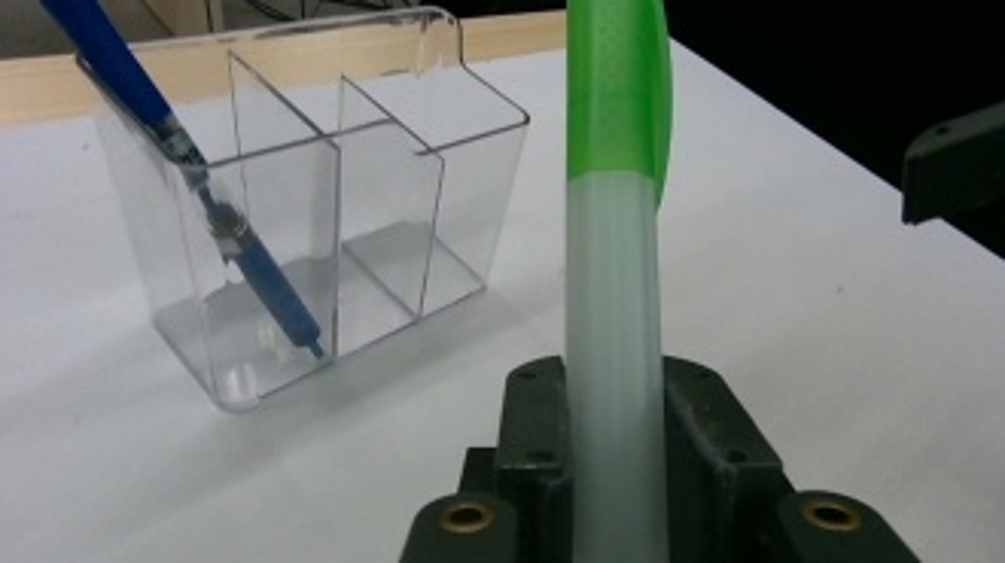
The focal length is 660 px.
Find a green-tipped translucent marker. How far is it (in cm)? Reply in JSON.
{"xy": [613, 397], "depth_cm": 8.9}
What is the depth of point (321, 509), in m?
0.216
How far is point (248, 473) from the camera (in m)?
0.218
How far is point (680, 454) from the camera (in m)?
0.084
